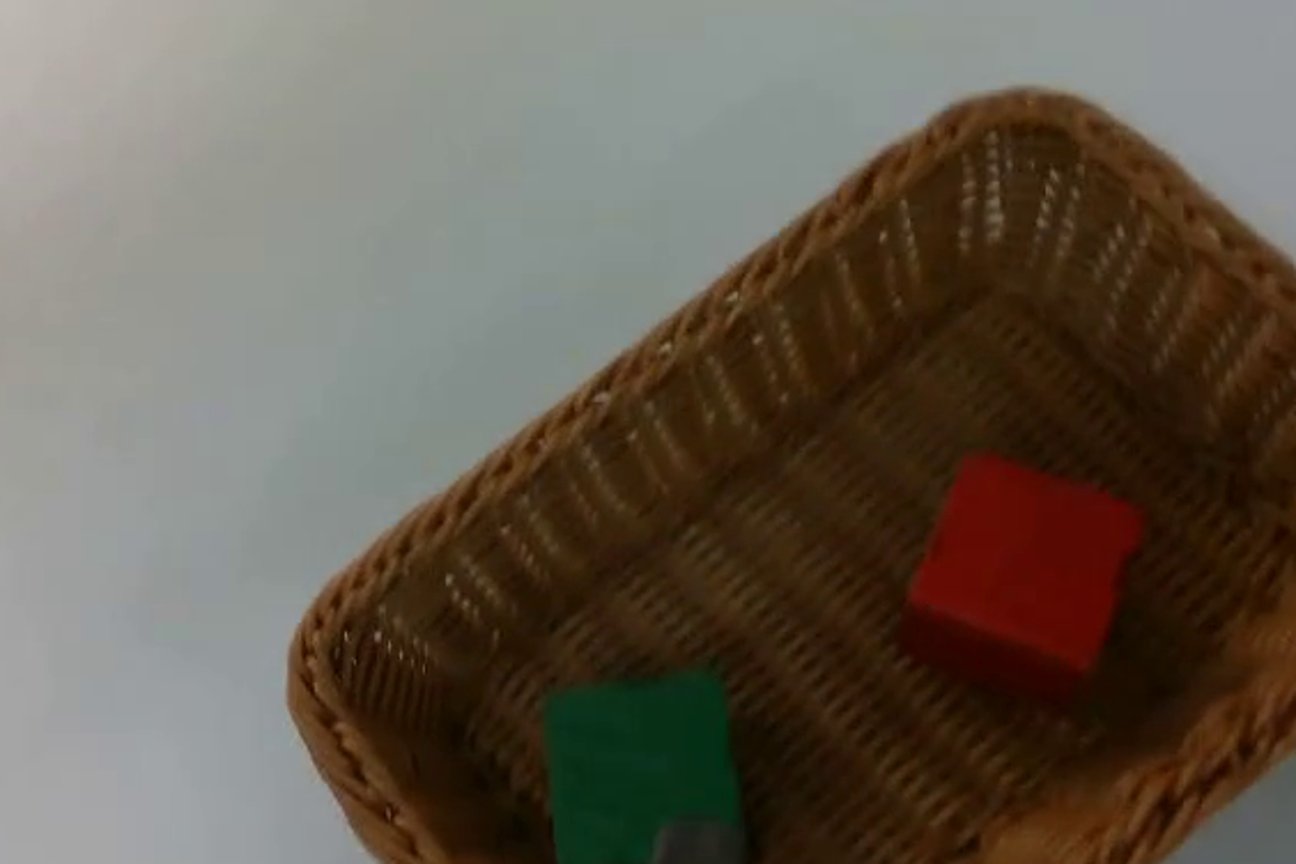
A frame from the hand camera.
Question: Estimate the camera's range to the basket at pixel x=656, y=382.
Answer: 40.3 centimeters

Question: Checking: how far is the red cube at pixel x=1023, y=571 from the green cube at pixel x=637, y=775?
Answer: 11.5 centimeters

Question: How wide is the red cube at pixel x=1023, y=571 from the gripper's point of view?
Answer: 5.0 centimeters

